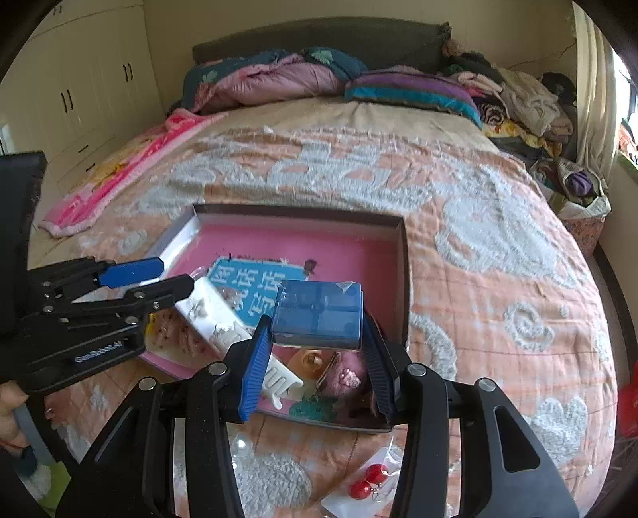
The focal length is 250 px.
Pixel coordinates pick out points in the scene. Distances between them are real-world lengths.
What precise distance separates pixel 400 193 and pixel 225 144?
49.0 centimetres

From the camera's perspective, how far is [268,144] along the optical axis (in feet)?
1.807

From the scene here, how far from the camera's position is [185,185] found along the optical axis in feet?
1.480

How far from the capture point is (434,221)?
0.318 meters

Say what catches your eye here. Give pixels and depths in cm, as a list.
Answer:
- blue box (317, 315): 10.3 cm
- bedspread (499, 279): 23.7 cm

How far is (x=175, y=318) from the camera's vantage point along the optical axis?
0.670 feet

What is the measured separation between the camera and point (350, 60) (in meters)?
0.923

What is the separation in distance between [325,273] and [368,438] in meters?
0.173

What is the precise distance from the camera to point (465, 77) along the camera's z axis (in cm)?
91.3

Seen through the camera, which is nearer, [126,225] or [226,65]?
[126,225]

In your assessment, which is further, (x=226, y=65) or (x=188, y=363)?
(x=226, y=65)

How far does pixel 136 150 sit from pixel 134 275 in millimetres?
1107

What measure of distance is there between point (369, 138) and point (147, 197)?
1.833ft

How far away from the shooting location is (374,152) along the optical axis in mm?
497

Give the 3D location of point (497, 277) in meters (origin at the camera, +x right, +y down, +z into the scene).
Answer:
(0.221, 0.019, 0.240)

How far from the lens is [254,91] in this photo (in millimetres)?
988

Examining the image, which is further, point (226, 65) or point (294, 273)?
point (226, 65)

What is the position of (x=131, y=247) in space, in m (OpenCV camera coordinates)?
(-0.319, -0.024, 0.332)
